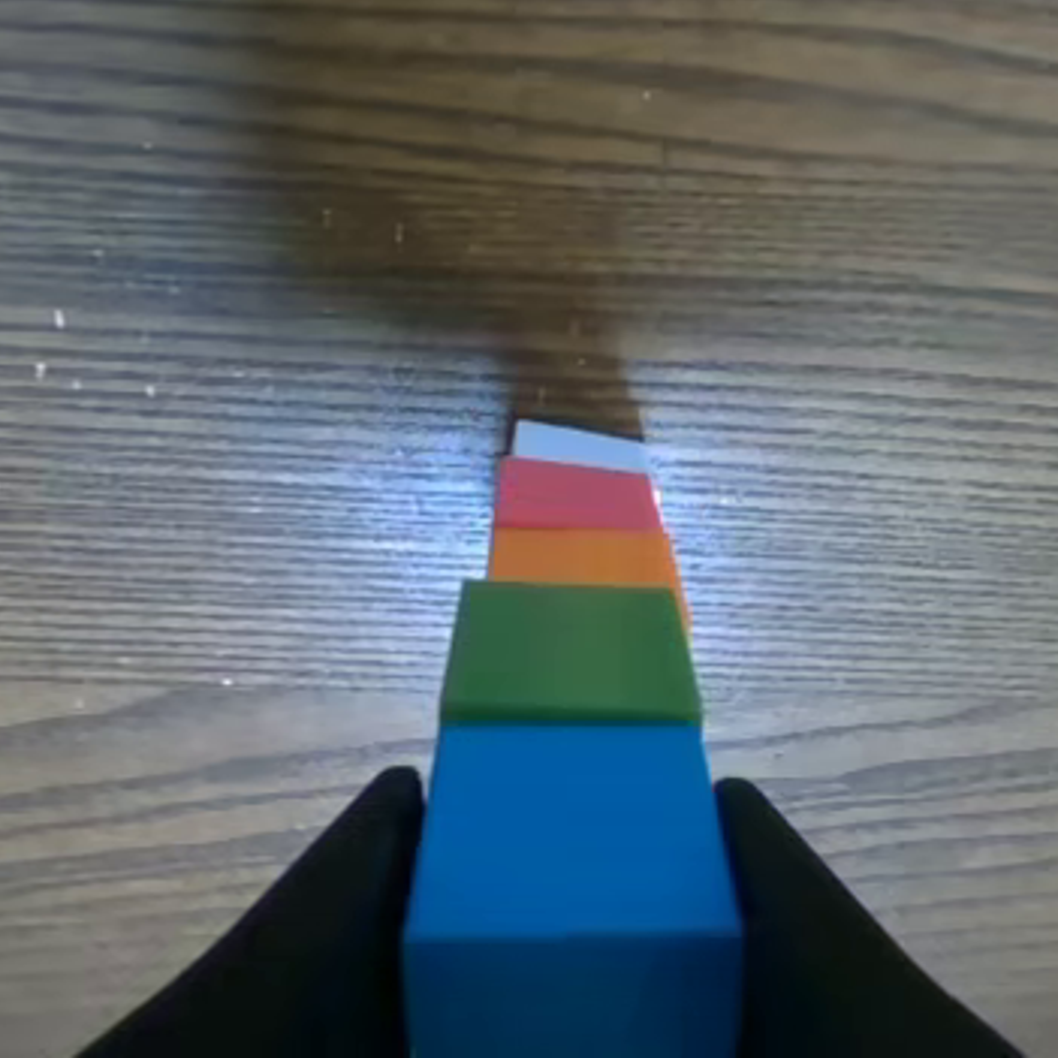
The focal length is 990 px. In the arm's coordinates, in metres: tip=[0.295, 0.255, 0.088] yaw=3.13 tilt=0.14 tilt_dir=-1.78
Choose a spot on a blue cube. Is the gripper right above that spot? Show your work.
Blue cube: at (574, 875)
Where the gripper would land: (565, 828)
Gap right in the image ≈ 0.001 m
Gap up in the image ≈ 0.008 m, after correcting for the viewing angle (in raw pixels, the point is below the landing spot)
Image right, in the arm's axes = (cos(yaw), sin(yaw)) = (cos(3.13), sin(3.13)) = (-1.000, 0.012)
Image up, in the arm's axes = (-sin(yaw), cos(yaw)) = (-0.012, -1.000)
Move = gap right × image right + gap up × image up = 0.001 × (-1.000, 0.012) + 0.008 × (-0.012, -1.000) = (-0.001, -0.008) m
Target = tip + move = (0.295, 0.255) + (-0.001, -0.008) = (0.294, 0.247) m
Distance to move = √((-0.001)² + (-0.008)²) = 0.008 m
Lined up (within 0.02 m)? 0.008 < 0.02, so yes
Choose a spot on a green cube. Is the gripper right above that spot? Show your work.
Green cube: at (568, 655)
Where the gripper would land: (565, 828)
Gap right in the image ≈ 0.000 m
Gap up in the image ≈ 0.013 m
Image right, in the arm's axes = (cos(yaw), sin(yaw)) = (cos(3.13), sin(3.13)) = (-1.000, 0.012)
Image up, in the arm's axes = (-sin(yaw), cos(yaw)) = (-0.012, -1.000)
Move = gap right × image right + gap up × image up = 0.000 × (-1.000, 0.012) + 0.013 × (-0.012, -1.000) = (0.000, -0.013) m
Target = tip + move = (0.295, 0.255) + (0.000, -0.013) = (0.295, 0.242) m
Distance to move = √(0.000² + (-0.013)²) = 0.013 m
Lined up (within 0.02 m)? 0.013 < 0.02, so yes
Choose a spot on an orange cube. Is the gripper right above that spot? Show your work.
Orange cube: at (583, 559)
Where the gripper would land: (565, 828)
Gap right in the image ≈ 0.003 m
Gap up in the image ≈ 0.012 m
Image right, in the arm's axes = (cos(yaw), sin(yaw)) = (cos(3.13), sin(3.13)) = (-1.000, 0.012)
Image up, in the arm's axes = (-sin(yaw), cos(yaw)) = (-0.012, -1.000)
Move = gap right × image right + gap up × image up = 0.003 × (-1.000, 0.012) + 0.012 × (-0.012, -1.000) = (-0.003, -0.012) m
Target = tip + move = (0.295, 0.255) + (-0.003, -0.012) = (0.292, 0.243) m
Distance to move = √((-0.003)² + (-0.012)²) = 0.012 m
Lined up (within 0.02 m)? 0.012 < 0.02, so yes
